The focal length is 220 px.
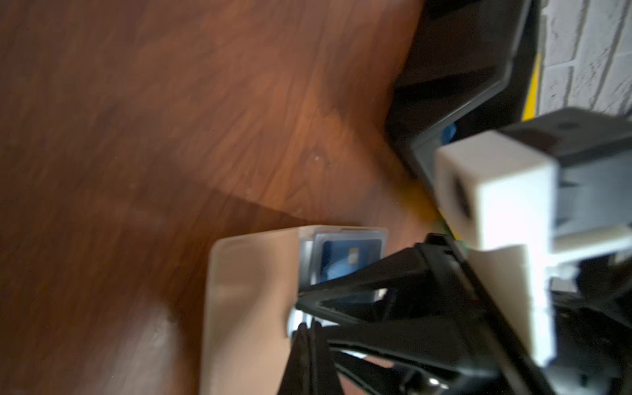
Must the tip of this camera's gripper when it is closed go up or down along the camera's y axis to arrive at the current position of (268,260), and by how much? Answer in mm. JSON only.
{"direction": "up", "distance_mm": 23}

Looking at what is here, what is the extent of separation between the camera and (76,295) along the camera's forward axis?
76 millimetres

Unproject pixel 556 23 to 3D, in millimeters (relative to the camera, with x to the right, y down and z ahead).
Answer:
(461, -318, 415)

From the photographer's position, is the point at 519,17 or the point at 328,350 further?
the point at 519,17

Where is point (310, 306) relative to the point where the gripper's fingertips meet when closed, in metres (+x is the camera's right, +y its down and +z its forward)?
(0.001, 0.007, 0.042)

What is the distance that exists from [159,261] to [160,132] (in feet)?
0.160

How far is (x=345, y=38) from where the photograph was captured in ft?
0.487

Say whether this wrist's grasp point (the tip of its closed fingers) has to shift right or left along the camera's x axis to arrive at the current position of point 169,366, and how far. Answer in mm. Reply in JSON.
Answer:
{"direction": "left", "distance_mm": 63}

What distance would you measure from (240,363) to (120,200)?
0.095 meters

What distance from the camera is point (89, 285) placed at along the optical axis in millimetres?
78

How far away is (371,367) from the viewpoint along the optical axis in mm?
126

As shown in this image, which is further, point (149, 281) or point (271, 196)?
point (271, 196)

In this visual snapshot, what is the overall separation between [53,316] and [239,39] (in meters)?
0.121

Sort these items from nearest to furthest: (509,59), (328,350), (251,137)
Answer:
(328,350) < (251,137) < (509,59)

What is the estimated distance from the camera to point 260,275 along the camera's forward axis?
117mm

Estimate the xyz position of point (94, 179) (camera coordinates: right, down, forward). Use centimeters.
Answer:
(-7.4, -0.8, 7.6)

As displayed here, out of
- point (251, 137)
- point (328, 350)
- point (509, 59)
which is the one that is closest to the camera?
point (328, 350)

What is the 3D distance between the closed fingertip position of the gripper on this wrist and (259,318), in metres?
0.039

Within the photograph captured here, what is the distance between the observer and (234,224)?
0.369 ft

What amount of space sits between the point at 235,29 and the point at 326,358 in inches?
5.13

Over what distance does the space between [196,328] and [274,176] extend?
0.264 feet

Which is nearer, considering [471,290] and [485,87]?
[471,290]

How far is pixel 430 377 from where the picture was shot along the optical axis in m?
0.099

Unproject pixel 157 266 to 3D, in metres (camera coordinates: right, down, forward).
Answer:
(-0.063, 0.024, 0.092)

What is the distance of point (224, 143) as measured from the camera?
4.08 inches

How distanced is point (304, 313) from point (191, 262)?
0.244 feet

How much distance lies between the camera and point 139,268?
88 millimetres
